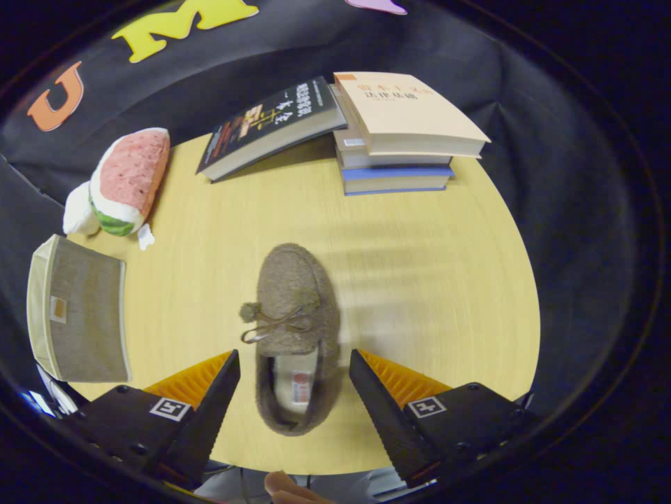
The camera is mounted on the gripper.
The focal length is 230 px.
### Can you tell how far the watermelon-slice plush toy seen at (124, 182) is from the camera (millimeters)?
244

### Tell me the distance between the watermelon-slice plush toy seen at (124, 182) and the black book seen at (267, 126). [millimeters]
283

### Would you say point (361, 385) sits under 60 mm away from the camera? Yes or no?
No

